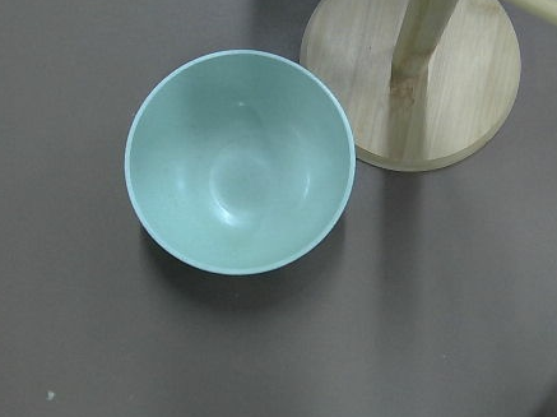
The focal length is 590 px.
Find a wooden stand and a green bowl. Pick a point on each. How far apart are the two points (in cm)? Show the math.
Wooden stand: pixel (414, 46), depth ≈ 34.8 cm
Green bowl: pixel (241, 157), depth ≈ 38.9 cm
Gap across the image ≈ 12.4 cm
Depth gap = 38.9 - 34.8 = 4.1 cm
Straight-line distance = √(gap across the image² + depth gap²) = √(12.4² + 4.1²) = 13.1 cm
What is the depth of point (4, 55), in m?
0.411
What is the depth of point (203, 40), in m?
0.411
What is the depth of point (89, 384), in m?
0.378
